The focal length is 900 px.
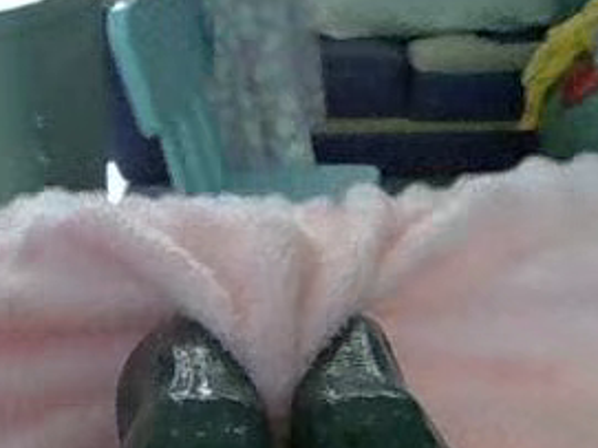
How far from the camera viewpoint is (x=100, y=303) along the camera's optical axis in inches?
4.08

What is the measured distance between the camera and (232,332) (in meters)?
0.085

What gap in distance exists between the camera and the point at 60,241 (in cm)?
10.6

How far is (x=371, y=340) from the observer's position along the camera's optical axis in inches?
3.42

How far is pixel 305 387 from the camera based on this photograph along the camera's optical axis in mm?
79

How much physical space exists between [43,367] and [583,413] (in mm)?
72

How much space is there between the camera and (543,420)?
12.3 cm

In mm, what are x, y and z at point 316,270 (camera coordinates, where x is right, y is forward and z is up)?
(2, 96, -5)

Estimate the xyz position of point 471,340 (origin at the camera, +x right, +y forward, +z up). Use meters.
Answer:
(0.023, 0.128, -0.016)

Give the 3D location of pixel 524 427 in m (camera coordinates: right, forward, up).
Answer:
(0.029, 0.122, -0.027)

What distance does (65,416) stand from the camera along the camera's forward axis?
0.336 ft

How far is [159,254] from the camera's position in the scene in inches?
3.65

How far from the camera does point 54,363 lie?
105 mm
